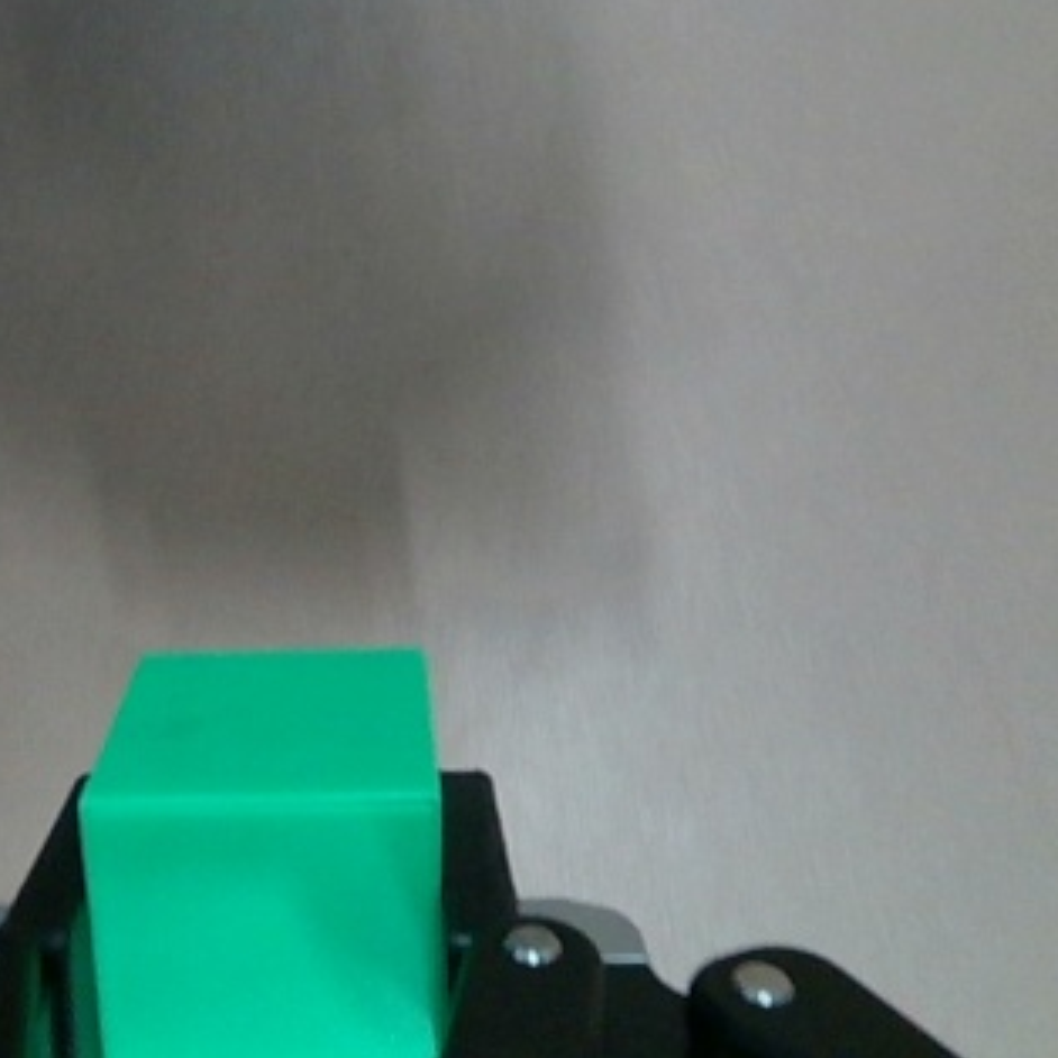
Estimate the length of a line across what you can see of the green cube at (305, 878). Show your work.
Physical span ≈ 3.2 cm
Edges: (90, 885), (441, 874)
Span in the image = √((441 − 90)² + (885 − 874)²) = 351 px
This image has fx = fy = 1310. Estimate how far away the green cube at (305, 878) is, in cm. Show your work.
Distance = focal length × physical span / span in the image = 1310 × 3.2 / 351 = 11.9 cm
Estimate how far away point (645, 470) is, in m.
0.213
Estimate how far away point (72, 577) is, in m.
0.218
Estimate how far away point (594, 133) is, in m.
0.211
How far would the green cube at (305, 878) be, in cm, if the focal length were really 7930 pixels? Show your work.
Distance = focal length × physical span / span in the image = 7930 × 3.2 / 351 = 72.3 cm
